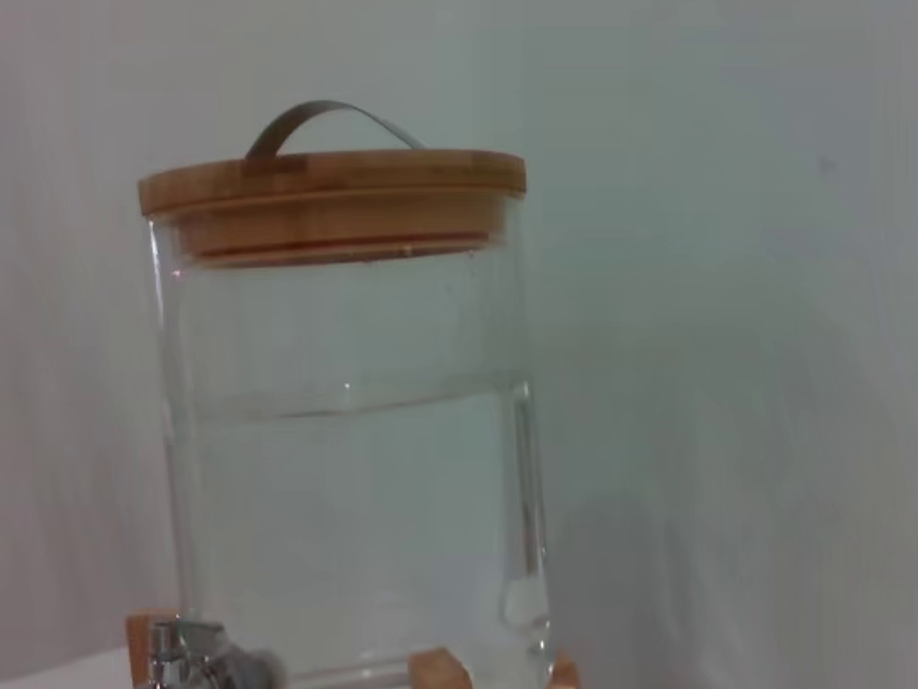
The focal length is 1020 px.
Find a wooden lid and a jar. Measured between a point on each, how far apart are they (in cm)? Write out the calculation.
Wooden lid: at (265, 207), depth: about 36.2 cm
Jar: at (352, 428), depth: about 37.7 cm
Gap across the image: about 8.4 cm
Depth gap = 37.7 - 36.2 = 1.5 cm
Total distance = sqrt(gap across the image^2 + depth gap^2) = sqrt(8.4^2 + 1.5^2) = 8.5 cm
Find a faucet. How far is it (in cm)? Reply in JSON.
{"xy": [201, 674], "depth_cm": 37.4}
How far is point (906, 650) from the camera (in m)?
0.431
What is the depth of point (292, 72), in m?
0.705
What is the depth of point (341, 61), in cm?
66.5
